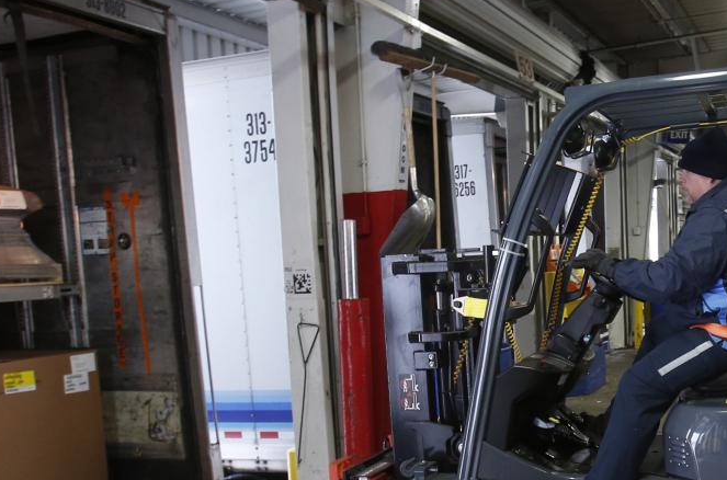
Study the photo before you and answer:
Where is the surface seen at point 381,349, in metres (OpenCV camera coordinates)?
(0.11, 0.69, 5.56)

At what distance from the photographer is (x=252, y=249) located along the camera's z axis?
6.50m

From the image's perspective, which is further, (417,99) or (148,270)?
(417,99)

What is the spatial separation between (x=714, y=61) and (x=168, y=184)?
877 cm

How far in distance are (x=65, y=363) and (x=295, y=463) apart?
160 cm

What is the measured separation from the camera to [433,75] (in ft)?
17.4

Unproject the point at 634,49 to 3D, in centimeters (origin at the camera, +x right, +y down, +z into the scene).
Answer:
(380, -266, 1233)

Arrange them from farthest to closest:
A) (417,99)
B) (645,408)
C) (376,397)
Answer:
(417,99), (376,397), (645,408)

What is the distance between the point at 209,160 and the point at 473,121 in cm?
391

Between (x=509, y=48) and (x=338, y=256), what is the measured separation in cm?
333

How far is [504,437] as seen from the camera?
366 centimetres

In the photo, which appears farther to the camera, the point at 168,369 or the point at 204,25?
the point at 204,25

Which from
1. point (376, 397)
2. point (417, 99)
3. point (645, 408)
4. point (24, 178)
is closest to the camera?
point (645, 408)

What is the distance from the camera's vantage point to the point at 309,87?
5540 millimetres

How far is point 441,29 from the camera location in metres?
7.15

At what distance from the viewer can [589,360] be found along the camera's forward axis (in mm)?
4739

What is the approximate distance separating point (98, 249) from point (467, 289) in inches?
121

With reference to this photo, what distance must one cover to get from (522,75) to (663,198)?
9.87 meters

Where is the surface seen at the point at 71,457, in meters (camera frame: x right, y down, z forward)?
(-1.86, 1.40, 5.70)

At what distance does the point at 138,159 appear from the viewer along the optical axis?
5.92m

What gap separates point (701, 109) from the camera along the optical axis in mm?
3685

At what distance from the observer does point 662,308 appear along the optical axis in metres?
3.71

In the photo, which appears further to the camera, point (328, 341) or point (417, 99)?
point (417, 99)
